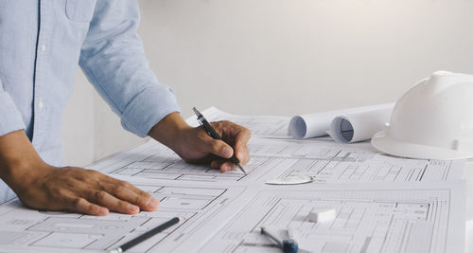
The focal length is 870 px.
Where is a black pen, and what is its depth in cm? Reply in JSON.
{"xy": [214, 135], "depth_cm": 148.6}
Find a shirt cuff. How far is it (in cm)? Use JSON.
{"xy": [148, 109], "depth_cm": 158.4}
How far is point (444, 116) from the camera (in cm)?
147.4
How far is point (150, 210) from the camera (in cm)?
120.7
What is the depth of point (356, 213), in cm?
118.2
